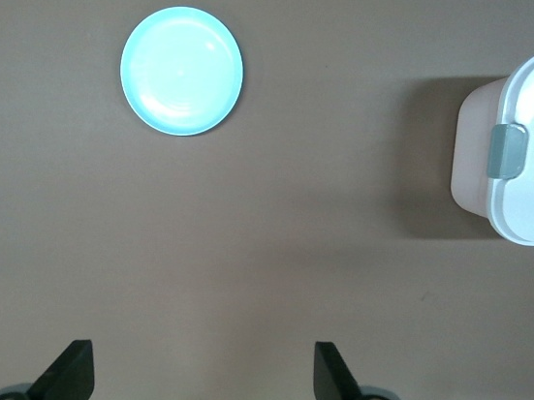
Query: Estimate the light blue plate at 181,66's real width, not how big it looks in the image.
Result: 18.6 cm or so.
